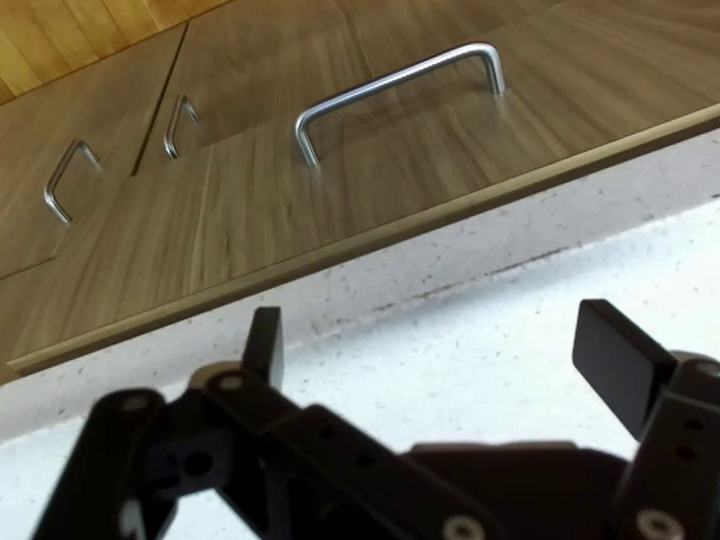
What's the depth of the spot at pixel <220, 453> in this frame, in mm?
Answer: Approximately 106 millimetres
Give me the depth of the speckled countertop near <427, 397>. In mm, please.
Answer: Approximately 236 millimetres
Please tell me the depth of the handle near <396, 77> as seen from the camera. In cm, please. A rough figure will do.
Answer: Approximately 27 centimetres
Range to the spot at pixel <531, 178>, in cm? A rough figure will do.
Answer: Approximately 23 centimetres
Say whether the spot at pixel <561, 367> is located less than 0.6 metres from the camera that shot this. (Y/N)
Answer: Y
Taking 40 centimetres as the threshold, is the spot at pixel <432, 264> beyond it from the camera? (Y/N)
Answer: N
